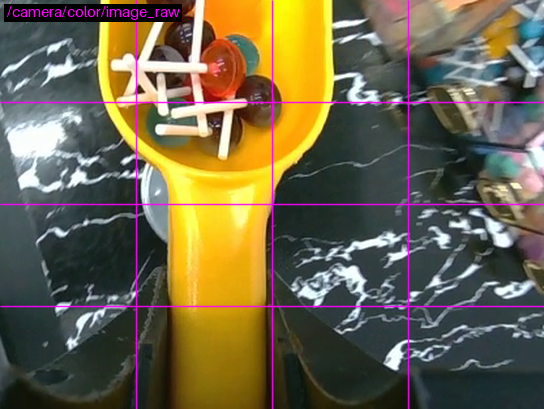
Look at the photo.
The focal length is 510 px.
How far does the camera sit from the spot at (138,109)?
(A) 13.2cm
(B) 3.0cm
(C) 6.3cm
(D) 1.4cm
(A) 13.2cm

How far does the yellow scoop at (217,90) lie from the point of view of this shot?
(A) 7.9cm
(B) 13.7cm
(B) 13.7cm

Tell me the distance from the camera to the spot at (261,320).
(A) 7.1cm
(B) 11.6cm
(B) 11.6cm

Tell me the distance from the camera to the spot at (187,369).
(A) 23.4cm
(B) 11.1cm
(B) 11.1cm

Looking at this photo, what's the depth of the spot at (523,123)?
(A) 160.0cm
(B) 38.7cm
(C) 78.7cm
(B) 38.7cm

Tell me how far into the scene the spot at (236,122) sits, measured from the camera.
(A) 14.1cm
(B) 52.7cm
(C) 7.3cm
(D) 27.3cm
(A) 14.1cm

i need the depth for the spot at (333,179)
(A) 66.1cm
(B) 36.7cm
(B) 36.7cm

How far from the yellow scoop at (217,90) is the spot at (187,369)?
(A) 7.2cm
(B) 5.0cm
(A) 7.2cm

